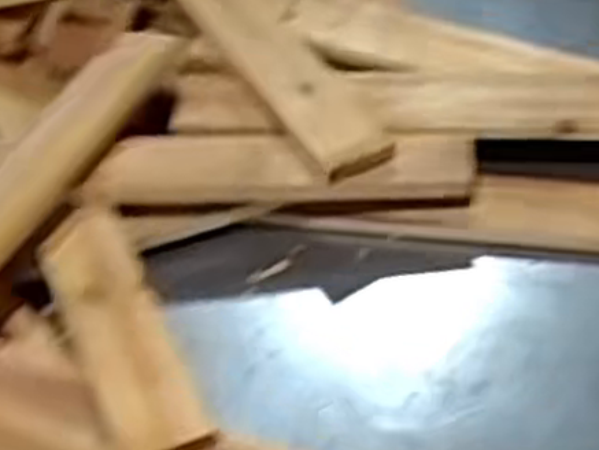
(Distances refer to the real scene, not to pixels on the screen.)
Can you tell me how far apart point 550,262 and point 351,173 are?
159 millimetres

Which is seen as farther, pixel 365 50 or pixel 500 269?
pixel 365 50

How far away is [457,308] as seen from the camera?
74.1 cm

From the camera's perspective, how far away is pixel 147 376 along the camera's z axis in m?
0.661

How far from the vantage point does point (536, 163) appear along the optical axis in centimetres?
80.3

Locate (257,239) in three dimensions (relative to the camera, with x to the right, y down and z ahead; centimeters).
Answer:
(-3.3, 1.1, 80.7)

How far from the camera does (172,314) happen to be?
2.494 ft

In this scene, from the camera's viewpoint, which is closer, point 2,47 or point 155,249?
point 155,249

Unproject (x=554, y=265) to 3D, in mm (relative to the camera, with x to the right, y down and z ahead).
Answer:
(186, 29, 758)

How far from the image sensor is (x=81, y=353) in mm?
689

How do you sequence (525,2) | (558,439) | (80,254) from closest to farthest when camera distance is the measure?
(558,439) < (80,254) < (525,2)

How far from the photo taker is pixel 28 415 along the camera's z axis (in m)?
0.660

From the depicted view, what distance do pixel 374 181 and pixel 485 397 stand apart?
177mm

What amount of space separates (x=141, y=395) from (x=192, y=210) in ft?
0.565

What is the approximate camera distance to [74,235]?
76.4 cm

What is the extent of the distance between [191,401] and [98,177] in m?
0.198

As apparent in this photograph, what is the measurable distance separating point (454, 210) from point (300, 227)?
11.8cm

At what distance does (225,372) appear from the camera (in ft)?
2.388

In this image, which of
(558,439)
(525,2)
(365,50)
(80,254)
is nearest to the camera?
(558,439)

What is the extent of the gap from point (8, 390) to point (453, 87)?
0.399 metres

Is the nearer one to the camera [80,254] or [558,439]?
[558,439]

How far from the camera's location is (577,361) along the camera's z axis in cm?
70.2

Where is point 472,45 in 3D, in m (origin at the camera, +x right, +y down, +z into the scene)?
(0.142, -0.147, 0.854)
